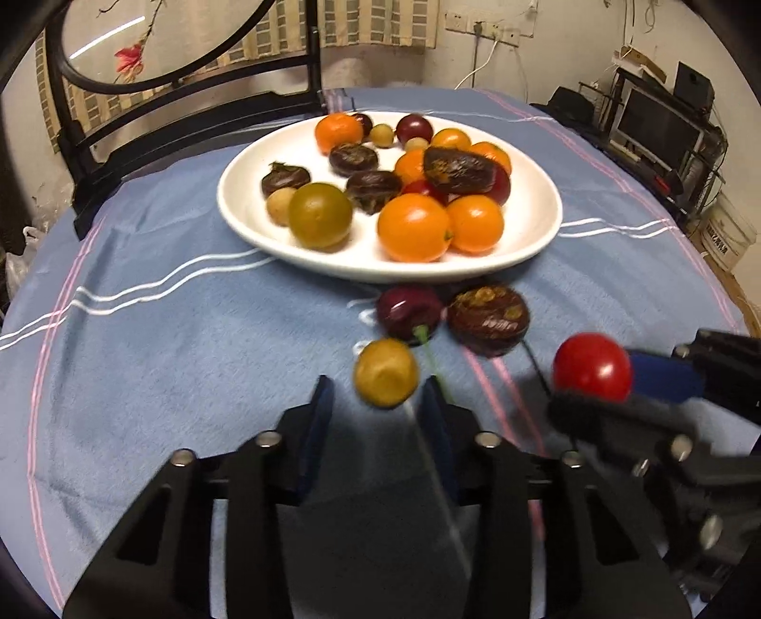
Question: When you look at this picture and think about how far things are from the camera, which would you say is nearer, the blue striped cloth or the red cherry tomato?
Answer: The red cherry tomato, it seems.

Question: Could a parallel gripper set to 0.07 meters close around the small yellow-green fruit near 386,373? True or false?
Answer: True

Question: Depth comparison between the small yellow-green fruit near 386,373 and the white plate: which is farther?
Answer: The more distant is the white plate.

Question: What's the camera's distance to the dark cherry in m?
Answer: Its depth is about 0.124 meters.

Question: Which is the more faraway one, the dark wooden chair or the dark brown round fruit near 489,317?
Answer: The dark wooden chair is farther.

